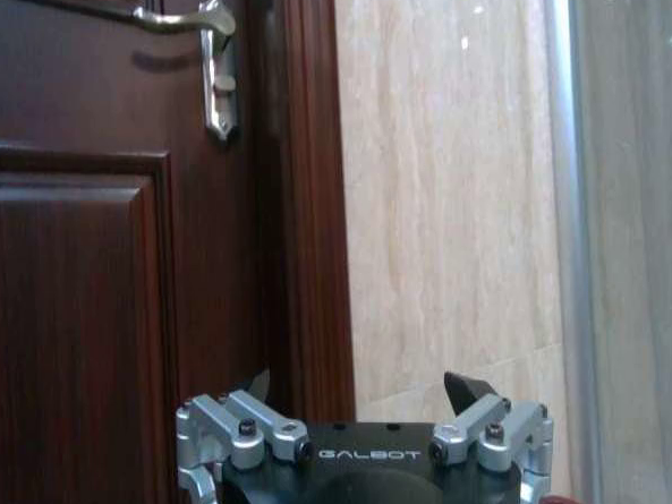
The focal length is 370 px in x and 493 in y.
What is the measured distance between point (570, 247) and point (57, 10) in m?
0.822

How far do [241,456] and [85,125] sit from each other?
43.4cm

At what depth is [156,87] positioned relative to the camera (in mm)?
468

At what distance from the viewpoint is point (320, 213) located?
1.451 feet

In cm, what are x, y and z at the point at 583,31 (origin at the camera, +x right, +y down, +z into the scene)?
(46.1, -31.0, 68.3)

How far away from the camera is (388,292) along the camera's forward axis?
0.502m

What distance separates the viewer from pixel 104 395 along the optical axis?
0.430 metres

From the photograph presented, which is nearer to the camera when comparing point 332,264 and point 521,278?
point 332,264

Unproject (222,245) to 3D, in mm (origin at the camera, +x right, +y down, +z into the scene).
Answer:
(-152, -6, 493)

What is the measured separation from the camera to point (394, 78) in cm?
52.5

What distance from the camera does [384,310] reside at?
498 mm

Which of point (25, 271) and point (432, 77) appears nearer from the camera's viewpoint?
point (25, 271)

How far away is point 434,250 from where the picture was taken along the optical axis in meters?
0.543

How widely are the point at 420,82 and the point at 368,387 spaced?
0.341m

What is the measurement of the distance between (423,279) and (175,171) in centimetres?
35.4

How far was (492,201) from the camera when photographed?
23.92 inches

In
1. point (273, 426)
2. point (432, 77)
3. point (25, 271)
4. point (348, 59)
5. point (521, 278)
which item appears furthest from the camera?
point (521, 278)

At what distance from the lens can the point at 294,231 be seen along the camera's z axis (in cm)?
44.0

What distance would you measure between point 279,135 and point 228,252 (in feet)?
0.448

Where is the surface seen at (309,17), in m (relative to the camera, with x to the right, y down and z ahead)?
(-0.032, -0.214, 0.450)

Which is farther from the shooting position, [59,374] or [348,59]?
[348,59]

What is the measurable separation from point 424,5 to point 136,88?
0.415 m

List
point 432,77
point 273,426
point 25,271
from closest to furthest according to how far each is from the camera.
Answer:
1. point 273,426
2. point 25,271
3. point 432,77
